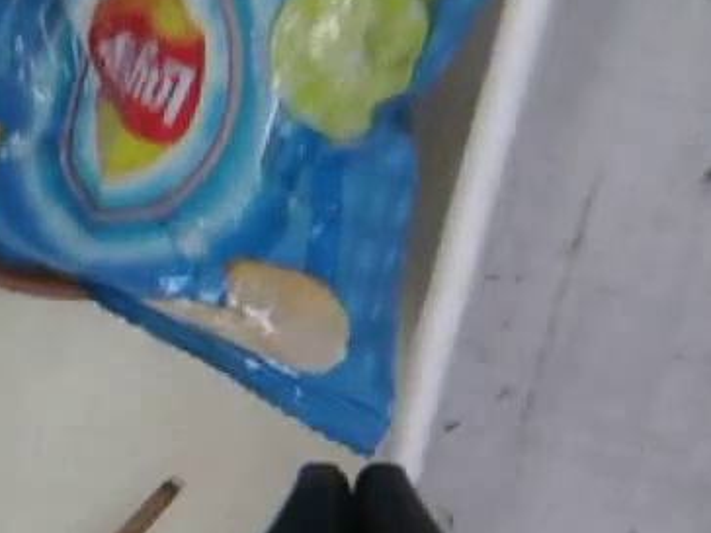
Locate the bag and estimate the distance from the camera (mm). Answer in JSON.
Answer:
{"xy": [211, 116], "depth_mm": 165}

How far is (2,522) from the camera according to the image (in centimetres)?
24.3

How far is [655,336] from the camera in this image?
21.9 centimetres

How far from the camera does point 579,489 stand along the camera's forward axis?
0.22m

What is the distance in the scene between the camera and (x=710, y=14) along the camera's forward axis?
210 millimetres

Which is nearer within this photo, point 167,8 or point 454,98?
point 167,8

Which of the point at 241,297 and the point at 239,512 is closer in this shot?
the point at 241,297

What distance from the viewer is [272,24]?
0.16 meters

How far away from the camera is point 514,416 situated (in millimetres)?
224

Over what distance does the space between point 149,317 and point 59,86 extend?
0.05m

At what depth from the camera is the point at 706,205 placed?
21.4 centimetres

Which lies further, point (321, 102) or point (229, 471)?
point (229, 471)

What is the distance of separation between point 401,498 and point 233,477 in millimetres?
134

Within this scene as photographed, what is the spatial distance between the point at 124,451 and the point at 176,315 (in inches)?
2.89

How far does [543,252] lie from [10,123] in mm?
117

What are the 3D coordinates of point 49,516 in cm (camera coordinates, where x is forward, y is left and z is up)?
(24.1, 7.7, -6.3)

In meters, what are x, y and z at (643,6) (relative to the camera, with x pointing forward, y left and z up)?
(0.211, -0.062, 0.056)

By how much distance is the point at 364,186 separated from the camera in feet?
0.57
